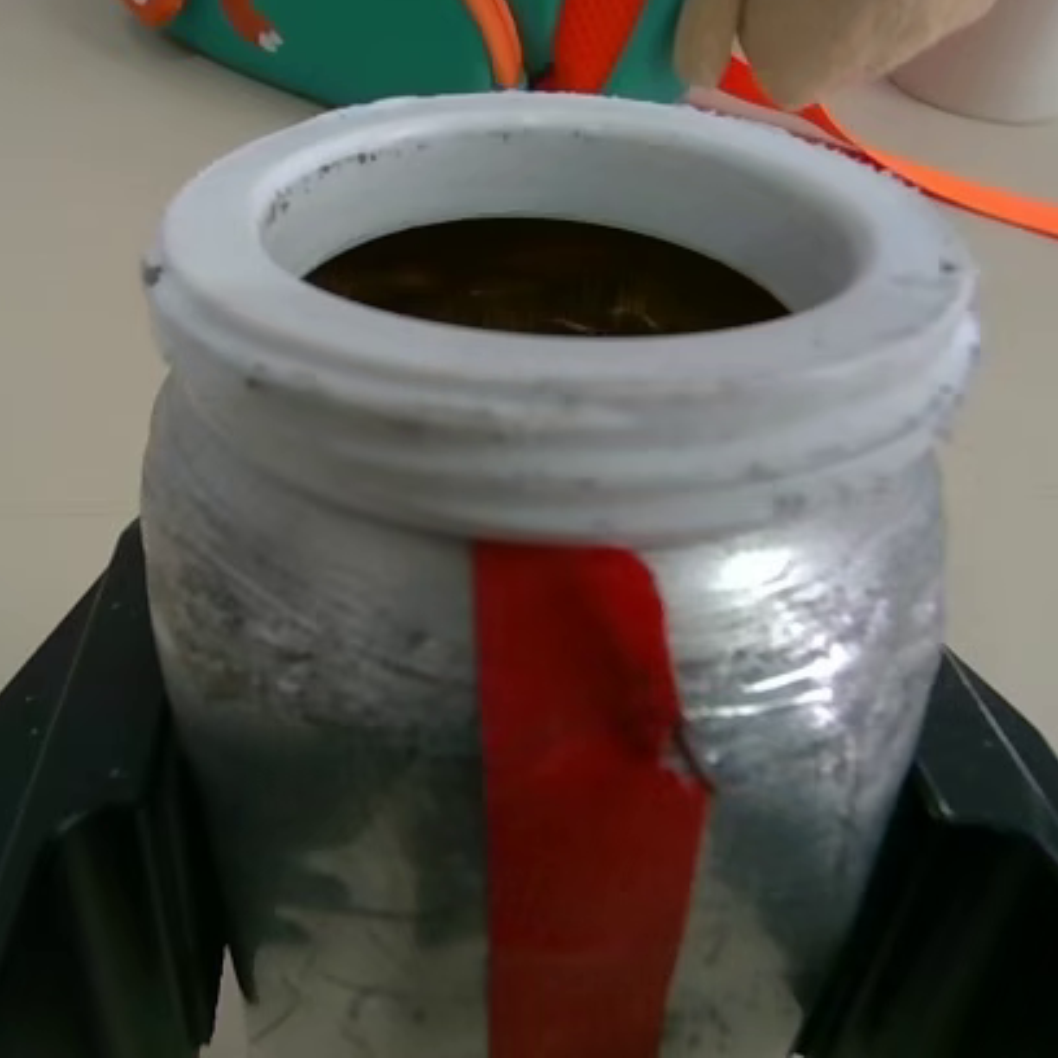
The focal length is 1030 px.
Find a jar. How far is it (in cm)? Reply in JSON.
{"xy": [351, 455], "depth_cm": 5.2}
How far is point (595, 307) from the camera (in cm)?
7.5
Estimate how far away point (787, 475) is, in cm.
5.3
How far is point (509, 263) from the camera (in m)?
0.074
